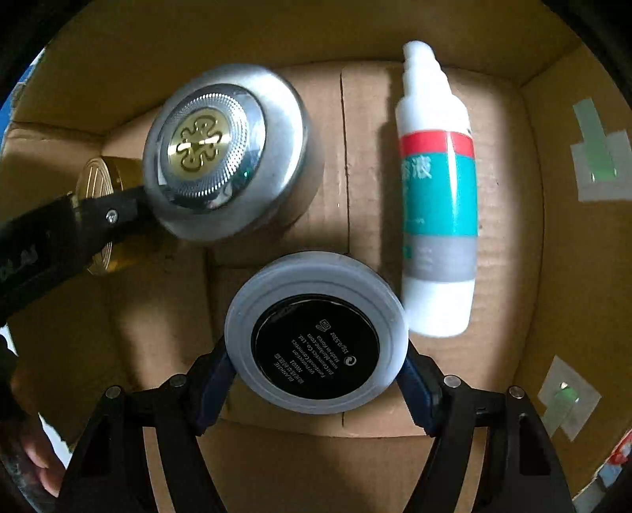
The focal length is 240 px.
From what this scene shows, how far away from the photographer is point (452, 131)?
0.064 m

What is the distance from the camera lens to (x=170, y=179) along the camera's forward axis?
0.065 m

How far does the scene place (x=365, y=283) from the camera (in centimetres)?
7.9

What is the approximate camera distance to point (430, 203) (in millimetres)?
75

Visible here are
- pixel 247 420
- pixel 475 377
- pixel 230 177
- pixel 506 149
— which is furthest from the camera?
pixel 247 420

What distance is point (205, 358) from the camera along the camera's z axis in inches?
3.44

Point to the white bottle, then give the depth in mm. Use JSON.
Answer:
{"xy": [437, 190], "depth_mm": 73}

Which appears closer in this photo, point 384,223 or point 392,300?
point 392,300

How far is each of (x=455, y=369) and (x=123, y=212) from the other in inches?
6.75

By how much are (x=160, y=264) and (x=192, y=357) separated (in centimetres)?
6.3

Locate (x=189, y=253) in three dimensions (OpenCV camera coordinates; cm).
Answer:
(-7.1, -0.7, 12.4)

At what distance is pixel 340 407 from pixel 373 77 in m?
0.152

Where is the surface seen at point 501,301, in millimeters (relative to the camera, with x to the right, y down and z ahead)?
(97, 18, 98)

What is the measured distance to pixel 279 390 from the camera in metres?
0.091

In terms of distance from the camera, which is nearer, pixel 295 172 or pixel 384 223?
pixel 295 172

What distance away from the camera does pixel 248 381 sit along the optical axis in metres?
0.092

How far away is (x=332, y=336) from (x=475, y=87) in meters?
0.143

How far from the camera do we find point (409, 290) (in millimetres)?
88
